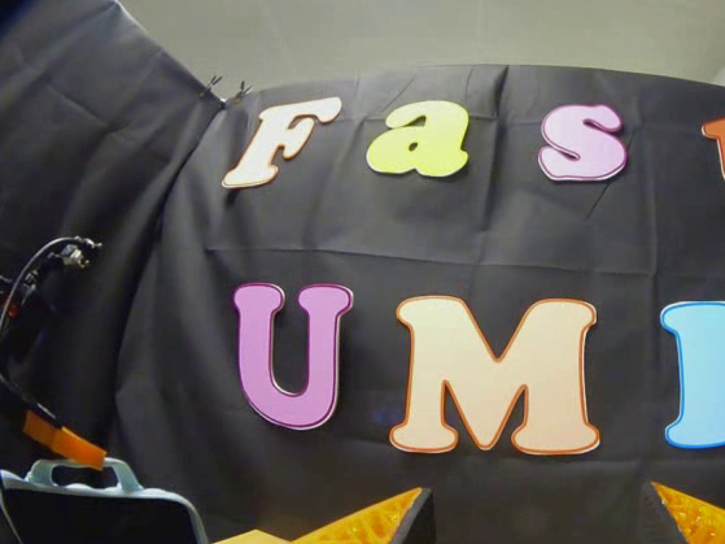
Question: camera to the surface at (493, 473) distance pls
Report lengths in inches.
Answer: 23.8 in

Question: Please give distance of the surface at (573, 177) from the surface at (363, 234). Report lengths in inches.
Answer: 17.9 in

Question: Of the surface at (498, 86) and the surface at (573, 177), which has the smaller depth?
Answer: The surface at (573, 177)

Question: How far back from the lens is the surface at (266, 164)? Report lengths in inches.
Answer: 41.6 in

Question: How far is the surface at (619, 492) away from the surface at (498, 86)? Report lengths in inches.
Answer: 41.8 in

